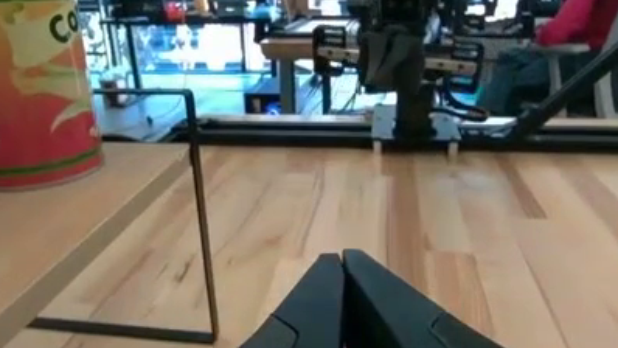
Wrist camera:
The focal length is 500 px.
distance point (288, 38) to point (264, 306) (inches): 70.7
point (270, 48) camera range (inches): 78.5
point (45, 167) distance from viewpoint (inches): 9.6
point (306, 230) depth from viewpoint (inches): 20.3
distance from point (270, 48) to point (81, 42) (inches): 70.5
camera range to point (81, 42) (inches): 10.0
point (243, 198) z-depth (inches): 23.3
